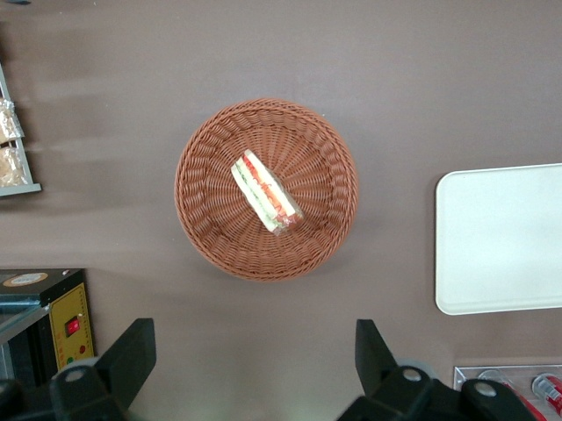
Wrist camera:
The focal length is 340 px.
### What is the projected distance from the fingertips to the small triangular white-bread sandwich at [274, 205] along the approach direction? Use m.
About 0.323 m.

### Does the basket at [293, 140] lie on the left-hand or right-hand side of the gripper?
Easy: right.

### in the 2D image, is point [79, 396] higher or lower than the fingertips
In the 2D image, point [79, 396] appears lower than the fingertips.

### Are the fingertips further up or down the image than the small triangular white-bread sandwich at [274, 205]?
In the image, the fingertips appear further down.

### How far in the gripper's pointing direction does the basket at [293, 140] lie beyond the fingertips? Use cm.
About 42.5 cm, forward only.

